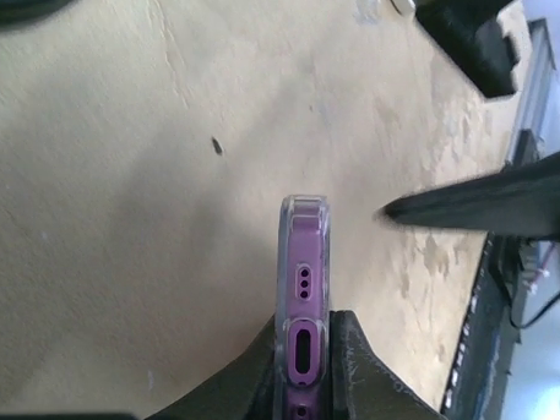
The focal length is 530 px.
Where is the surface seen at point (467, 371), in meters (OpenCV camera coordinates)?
(0.151, 0.130, 0.403)

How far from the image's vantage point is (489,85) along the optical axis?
10.4 centimetres

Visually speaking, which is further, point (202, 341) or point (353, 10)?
point (353, 10)

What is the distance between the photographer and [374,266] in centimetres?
30.1

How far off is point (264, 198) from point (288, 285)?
0.122 metres

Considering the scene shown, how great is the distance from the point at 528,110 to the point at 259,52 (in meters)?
0.475

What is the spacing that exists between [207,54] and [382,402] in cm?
16.1

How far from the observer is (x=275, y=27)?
240 mm

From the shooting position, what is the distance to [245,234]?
0.219m

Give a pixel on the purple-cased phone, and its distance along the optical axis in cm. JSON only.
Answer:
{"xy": [303, 255], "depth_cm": 11.0}

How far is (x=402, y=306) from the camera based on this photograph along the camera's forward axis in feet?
1.074

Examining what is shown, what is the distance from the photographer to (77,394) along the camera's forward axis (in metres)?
0.161

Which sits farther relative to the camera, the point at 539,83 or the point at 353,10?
the point at 539,83

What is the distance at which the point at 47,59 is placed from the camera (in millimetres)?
160

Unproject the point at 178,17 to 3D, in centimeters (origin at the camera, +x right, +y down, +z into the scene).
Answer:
(-3.6, -6.9, 19.7)

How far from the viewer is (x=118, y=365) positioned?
0.563 feet

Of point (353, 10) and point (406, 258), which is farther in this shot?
point (406, 258)
